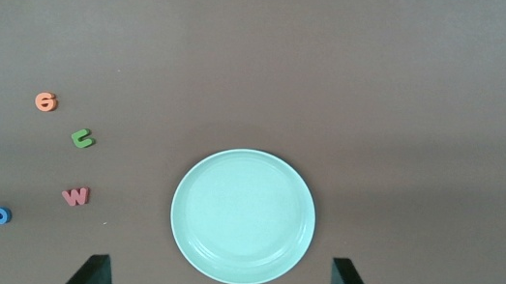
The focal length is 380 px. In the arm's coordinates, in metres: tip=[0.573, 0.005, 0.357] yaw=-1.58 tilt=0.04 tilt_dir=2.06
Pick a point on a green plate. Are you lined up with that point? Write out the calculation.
Green plate: pixel (242, 217)
Where the gripper would land: (248, 138)
Gap right in the picture ≈ -0.011 m
Gap up in the picture ≈ -0.114 m
Picture right, in the arm's axes = (cos(yaw), sin(yaw)) = (cos(-1.58), sin(-1.58)) = (-0.009, -1.000)
Picture up, in the arm's axes = (-sin(yaw), cos(yaw)) = (1.000, -0.009)
Move = gap right × picture right + gap up × picture up = -0.011 × (-0.009, -1.000) + (-0.114) × (1.000, -0.009) = (-0.114, 0.012) m
Target = tip + move = (0.573, 0.005) + (-0.114, 0.012) = (0.459, 0.017) m
Distance to move = √((-0.114)² + 0.012²) = 0.115 m
Lined up (within 0.02 m)? 0.115 ≥ 0.02, so no
